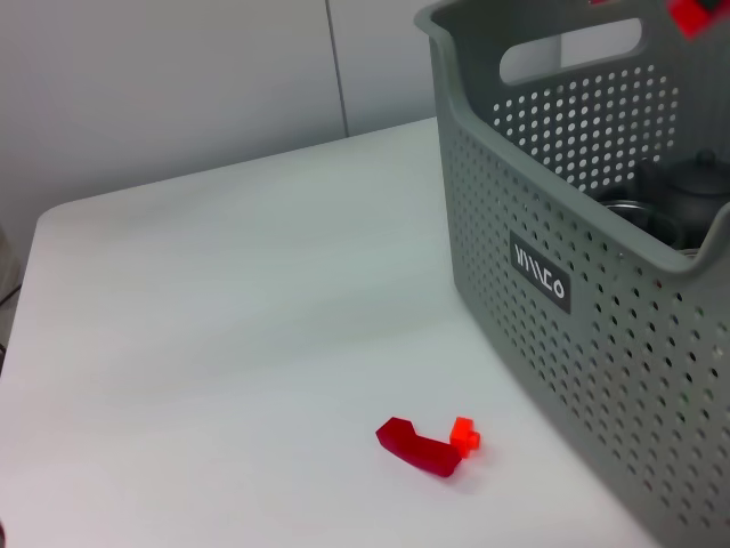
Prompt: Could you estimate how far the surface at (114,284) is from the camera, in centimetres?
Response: 58.2 cm

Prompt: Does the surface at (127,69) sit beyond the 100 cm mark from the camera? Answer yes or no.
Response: No

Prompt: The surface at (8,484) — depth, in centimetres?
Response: 41.2 cm

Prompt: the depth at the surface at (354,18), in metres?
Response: 0.740 m

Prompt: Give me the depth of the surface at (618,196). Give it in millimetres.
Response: 549 mm

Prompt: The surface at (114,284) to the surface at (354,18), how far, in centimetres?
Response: 37.8 cm

